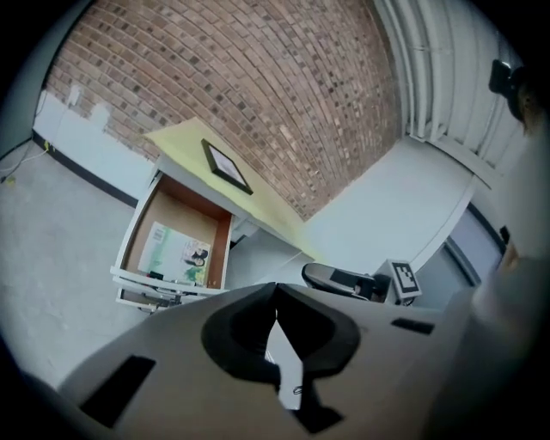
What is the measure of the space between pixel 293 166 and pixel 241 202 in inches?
32.70

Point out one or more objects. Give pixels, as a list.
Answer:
- drawer (176, 241)

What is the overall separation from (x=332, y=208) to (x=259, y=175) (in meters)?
0.993

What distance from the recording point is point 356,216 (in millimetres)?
1282

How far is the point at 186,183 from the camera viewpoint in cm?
31.0

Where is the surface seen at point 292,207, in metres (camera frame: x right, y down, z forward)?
(0.194, -0.130, 1.349)

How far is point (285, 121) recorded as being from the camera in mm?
750

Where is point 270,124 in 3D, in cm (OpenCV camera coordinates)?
(-2.5, -62.3, 73.3)

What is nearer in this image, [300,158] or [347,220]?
[300,158]

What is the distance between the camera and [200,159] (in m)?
0.271

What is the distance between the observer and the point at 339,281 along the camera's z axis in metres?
0.160

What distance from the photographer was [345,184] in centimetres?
140.2

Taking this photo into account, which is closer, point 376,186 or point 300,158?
point 300,158

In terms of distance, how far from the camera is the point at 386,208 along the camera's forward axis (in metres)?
1.118

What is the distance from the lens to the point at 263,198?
1.807ft

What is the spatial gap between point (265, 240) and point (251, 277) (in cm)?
32.5

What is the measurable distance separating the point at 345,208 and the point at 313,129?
3.049 ft
